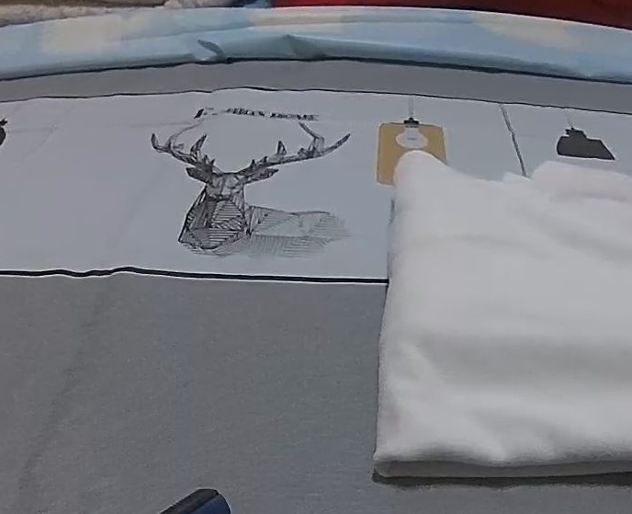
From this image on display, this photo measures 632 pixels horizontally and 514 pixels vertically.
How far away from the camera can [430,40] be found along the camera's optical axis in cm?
80.5

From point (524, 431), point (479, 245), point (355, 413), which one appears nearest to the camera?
point (524, 431)

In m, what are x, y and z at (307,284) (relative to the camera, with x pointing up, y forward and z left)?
(-0.018, 0.455, 0.006)

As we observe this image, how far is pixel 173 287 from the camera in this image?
45.6 cm

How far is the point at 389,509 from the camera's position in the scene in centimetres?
30.8

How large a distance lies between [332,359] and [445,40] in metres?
0.542

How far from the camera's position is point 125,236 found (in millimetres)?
509

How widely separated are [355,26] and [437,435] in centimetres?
63.3

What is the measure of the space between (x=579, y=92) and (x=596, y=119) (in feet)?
0.240

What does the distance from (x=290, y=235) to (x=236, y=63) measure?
1.213ft

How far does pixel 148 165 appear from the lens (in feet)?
1.962

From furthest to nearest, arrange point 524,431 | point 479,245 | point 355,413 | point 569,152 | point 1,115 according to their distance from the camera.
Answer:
point 1,115 > point 569,152 > point 479,245 > point 355,413 > point 524,431

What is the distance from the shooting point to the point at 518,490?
12.26 inches

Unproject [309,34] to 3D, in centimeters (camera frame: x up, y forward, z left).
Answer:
(26.9, 80.2, 1.6)

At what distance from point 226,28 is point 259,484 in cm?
65.2

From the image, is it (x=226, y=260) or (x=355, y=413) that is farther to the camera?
(x=226, y=260)

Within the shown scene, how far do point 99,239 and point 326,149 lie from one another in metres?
0.218

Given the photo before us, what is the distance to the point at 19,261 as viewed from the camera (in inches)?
19.38

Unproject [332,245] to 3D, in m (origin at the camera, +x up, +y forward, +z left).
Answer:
(0.009, 0.489, -0.011)

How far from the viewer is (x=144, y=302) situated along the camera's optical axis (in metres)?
0.446

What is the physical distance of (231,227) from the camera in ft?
1.688

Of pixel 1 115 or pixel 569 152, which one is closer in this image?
pixel 569 152

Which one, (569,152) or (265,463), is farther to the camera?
(569,152)
